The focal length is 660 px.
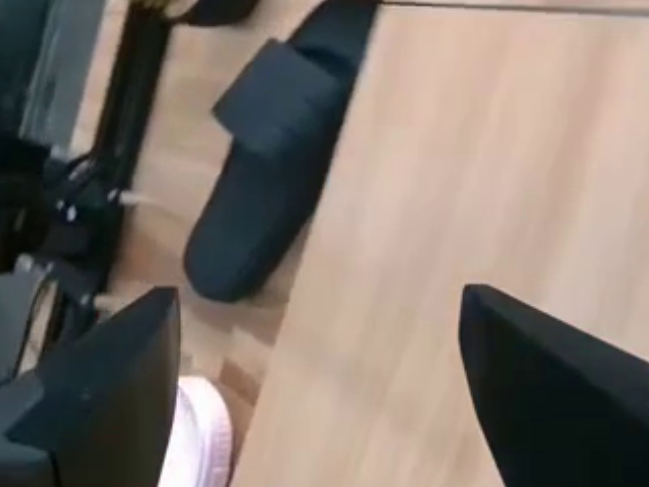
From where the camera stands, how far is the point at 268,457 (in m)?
0.39

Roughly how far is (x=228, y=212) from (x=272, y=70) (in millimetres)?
109

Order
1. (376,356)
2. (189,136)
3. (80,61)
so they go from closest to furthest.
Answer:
(376,356)
(189,136)
(80,61)

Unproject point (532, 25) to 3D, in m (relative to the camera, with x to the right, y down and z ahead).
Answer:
(0.093, -0.098, 0.297)

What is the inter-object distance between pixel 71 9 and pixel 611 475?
3588 mm

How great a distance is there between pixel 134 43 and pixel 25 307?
1.212 ft

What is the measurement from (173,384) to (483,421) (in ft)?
0.15

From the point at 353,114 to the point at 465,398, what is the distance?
16.4 cm

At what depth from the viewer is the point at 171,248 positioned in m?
0.58

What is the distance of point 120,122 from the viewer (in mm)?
653

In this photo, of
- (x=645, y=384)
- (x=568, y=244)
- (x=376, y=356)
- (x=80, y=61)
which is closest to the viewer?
(x=645, y=384)

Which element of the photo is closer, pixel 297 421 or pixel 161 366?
pixel 161 366

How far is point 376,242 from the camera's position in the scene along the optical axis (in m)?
0.35

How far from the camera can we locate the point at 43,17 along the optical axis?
329.8cm

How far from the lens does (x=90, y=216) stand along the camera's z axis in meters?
0.64

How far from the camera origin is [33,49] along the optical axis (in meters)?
3.25

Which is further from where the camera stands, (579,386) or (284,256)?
(284,256)

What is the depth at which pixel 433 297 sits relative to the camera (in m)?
0.32

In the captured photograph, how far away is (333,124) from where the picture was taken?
39.9 centimetres

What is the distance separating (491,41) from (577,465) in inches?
10.54

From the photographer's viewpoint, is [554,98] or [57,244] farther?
[57,244]

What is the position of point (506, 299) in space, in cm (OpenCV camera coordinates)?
(2.7, 0.8, 10.1)

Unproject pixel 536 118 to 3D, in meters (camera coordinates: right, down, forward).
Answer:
(0.092, -0.055, 0.292)
